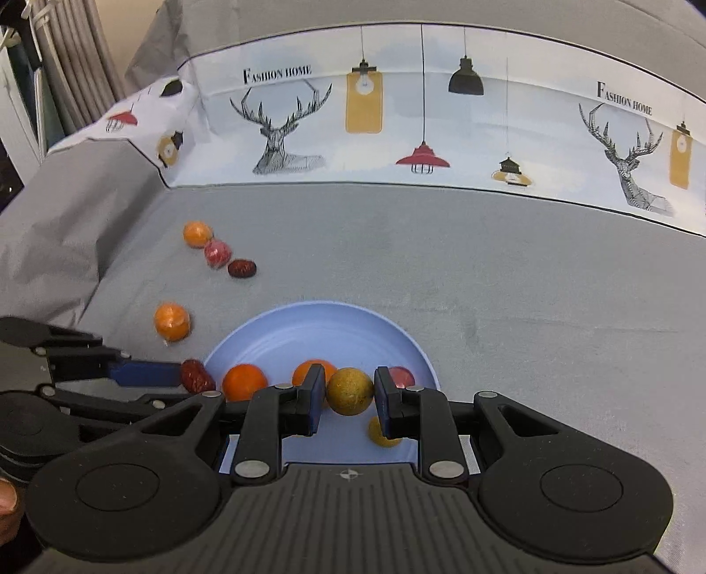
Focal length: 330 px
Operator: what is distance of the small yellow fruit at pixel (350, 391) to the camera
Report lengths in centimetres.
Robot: 13.6 cm
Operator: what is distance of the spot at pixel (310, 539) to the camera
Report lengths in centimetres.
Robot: 4.0 cm
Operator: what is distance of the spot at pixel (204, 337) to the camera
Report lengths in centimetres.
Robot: 31.1 cm
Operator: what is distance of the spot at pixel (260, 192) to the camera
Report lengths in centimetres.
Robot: 46.8 cm
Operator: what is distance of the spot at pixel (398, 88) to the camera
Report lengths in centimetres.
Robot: 45.6 cm
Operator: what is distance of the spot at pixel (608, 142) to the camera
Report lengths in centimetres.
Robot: 38.8 cm
